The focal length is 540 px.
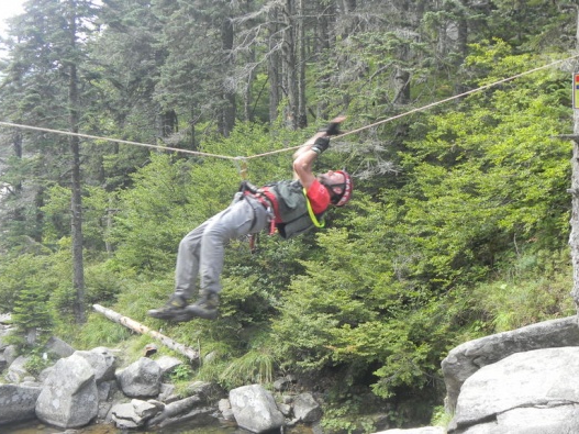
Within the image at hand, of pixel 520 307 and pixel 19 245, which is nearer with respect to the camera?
pixel 520 307

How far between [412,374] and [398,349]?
0.52 meters

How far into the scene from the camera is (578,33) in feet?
23.6

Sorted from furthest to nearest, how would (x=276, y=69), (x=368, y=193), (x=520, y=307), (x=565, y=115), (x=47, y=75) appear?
1. (x=276, y=69)
2. (x=47, y=75)
3. (x=368, y=193)
4. (x=565, y=115)
5. (x=520, y=307)

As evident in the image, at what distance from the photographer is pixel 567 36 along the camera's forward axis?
9870 millimetres

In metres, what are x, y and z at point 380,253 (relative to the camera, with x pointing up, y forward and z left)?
(-0.76, 11.37, -1.91)

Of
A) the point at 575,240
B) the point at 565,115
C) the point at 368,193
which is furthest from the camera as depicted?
the point at 368,193

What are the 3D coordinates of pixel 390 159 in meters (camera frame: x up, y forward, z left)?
(1.46, 13.94, -2.59)

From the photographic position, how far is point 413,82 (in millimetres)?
15843

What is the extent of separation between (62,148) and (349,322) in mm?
16243

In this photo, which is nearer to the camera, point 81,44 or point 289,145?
point 289,145

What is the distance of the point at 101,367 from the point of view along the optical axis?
13.6 meters

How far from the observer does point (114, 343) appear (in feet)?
55.4

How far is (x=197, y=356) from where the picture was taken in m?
14.0

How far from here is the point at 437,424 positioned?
860 centimetres

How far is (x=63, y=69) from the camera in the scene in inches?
703

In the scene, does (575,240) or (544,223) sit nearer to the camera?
(575,240)

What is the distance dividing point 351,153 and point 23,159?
13727 millimetres

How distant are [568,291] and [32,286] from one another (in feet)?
47.3

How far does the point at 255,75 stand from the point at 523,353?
18.9 meters

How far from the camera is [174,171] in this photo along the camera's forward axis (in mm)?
19100

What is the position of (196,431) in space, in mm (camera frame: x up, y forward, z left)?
(-4742, 11971, 2067)

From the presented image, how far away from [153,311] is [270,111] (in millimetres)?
17461
